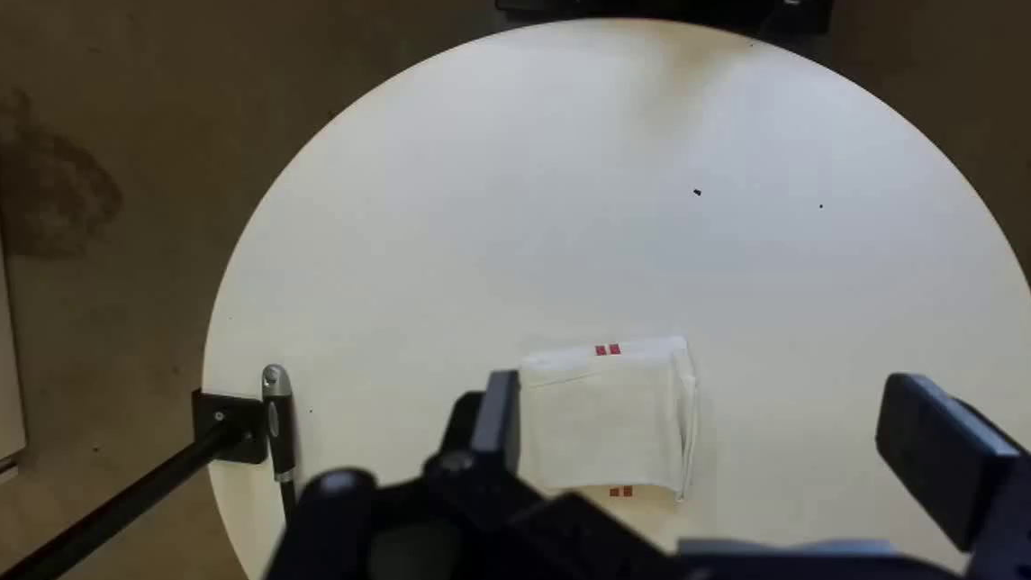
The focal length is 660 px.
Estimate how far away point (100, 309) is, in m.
1.531
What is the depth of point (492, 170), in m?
0.654
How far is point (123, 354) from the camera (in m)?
1.554
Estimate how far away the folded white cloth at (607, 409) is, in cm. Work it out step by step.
Real span ≈ 15.3 cm
Opposite edges: (607, 487), (608, 346)
Apparent span = √((608 - 607)² + (487 - 346)²) = 141 px
Distance = focal length × real span / apparent span = 660 × 15.3 / 141 = 71.6 cm
